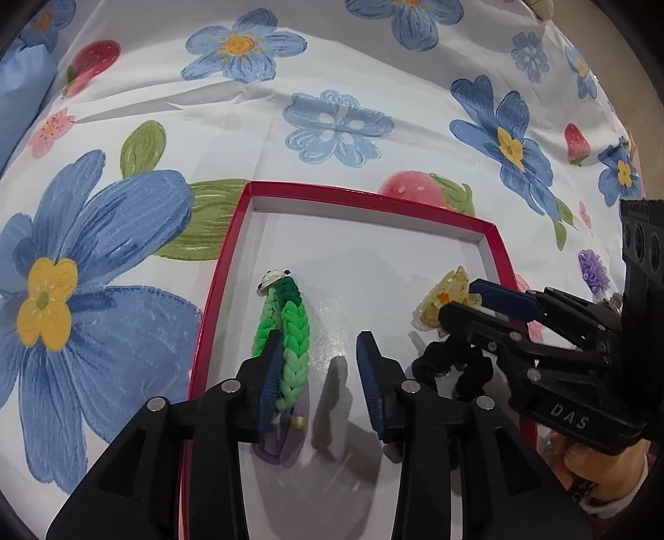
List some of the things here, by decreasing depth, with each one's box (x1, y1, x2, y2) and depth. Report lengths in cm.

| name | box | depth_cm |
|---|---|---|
| red and white box | [190, 182, 517, 540] | 17.9 |
| green braided hair tie | [252, 275, 310, 412] | 12.2 |

